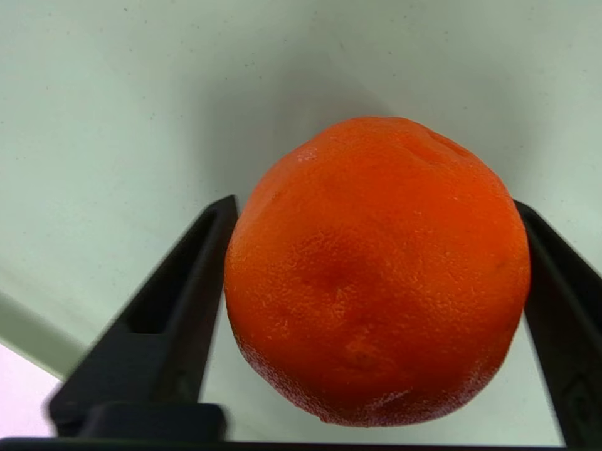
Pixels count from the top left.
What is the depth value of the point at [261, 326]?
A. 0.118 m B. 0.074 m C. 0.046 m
B
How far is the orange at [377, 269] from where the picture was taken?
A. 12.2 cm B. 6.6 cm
B
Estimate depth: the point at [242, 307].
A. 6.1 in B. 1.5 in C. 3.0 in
C
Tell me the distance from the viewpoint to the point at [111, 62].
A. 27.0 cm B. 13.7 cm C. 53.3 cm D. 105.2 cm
B
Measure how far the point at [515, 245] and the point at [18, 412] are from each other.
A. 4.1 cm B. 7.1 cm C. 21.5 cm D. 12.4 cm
C
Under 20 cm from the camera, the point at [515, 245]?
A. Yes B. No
A
